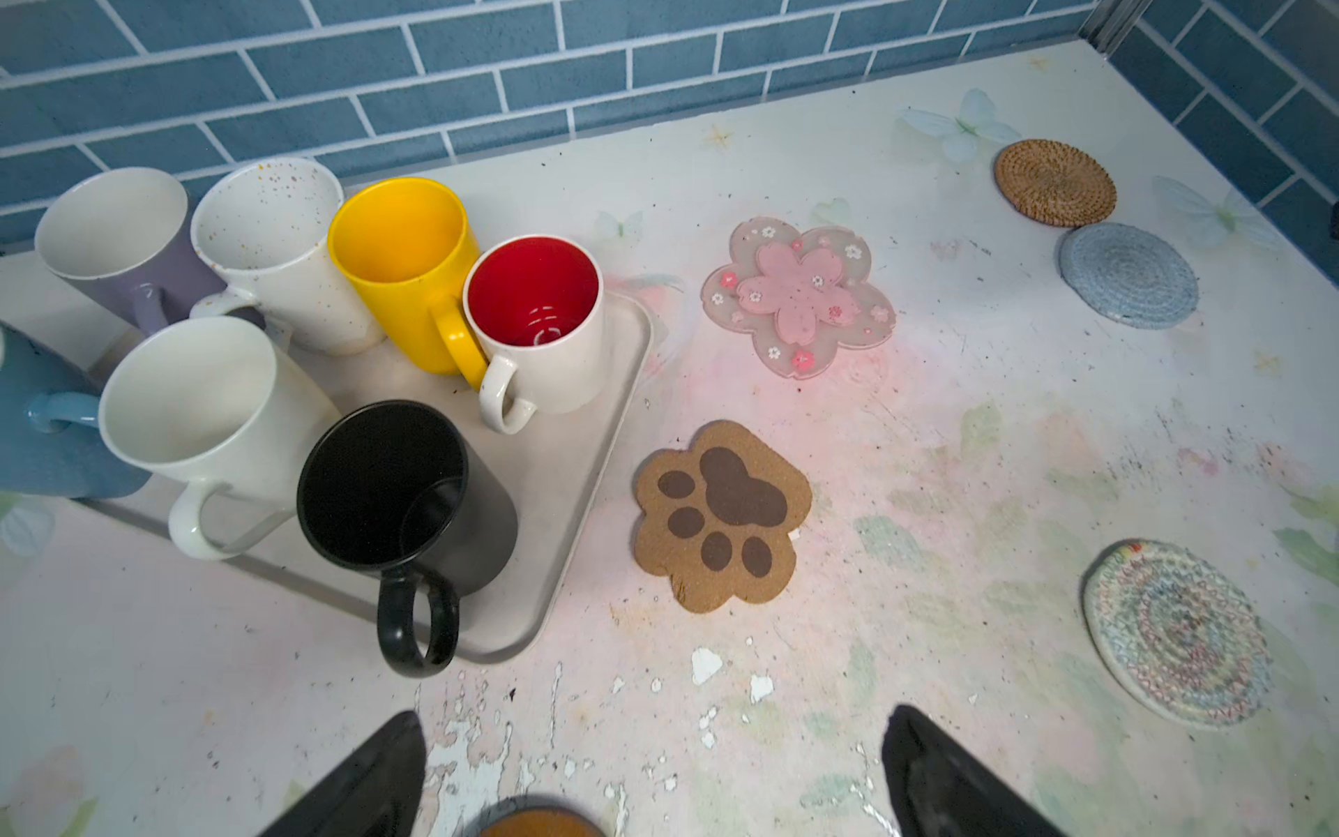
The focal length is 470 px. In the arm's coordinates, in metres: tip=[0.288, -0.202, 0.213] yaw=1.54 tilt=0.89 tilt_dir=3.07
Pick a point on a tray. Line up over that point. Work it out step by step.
Tray: at (586, 450)
Spot straight below the gripper: (637, 684)
Error right in the image ≈ -0.038 m
Error up in the image ≈ 0.141 m
Image right, in the arm's axes = (cos(yaw), sin(yaw)) = (cos(1.54), sin(1.54)) = (0.031, 1.000)
Image up, in the arm's axes = (-sin(yaw), cos(yaw)) = (-1.000, 0.031)
Move = error right × image right + error up × image up = -0.038 × (0.031, 1.000) + 0.141 × (-1.000, 0.031) = (-0.142, -0.034) m
New position = tip + move = (0.288, -0.202) + (-0.142, -0.034) = (0.146, -0.236) m
Length of the move = √((-0.142)² + (-0.034)²) = 0.146 m
Already lined up (within 0.02 m)? 0.146 ≥ 0.02, so no
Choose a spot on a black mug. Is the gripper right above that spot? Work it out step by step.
Black mug: at (392, 493)
Spot straight below the gripper: (637, 684)
Error right in the image ≈ -0.153 m
Error up in the image ≈ 0.100 m
Image right, in the arm's axes = (cos(yaw), sin(yaw)) = (cos(1.54), sin(1.54)) = (0.031, 1.000)
Image up, in the arm's axes = (-sin(yaw), cos(yaw)) = (-1.000, 0.031)
Move = error right × image right + error up × image up = -0.153 × (0.031, 1.000) + 0.100 × (-1.000, 0.031) = (-0.105, -0.150) m
New position = tip + move = (0.288, -0.202) + (-0.105, -0.150) = (0.183, -0.352) m
Length of the move = √((-0.105)² + (-0.150)²) = 0.183 m
Lined up (within 0.02 m)? 0.183 ≥ 0.02, so no
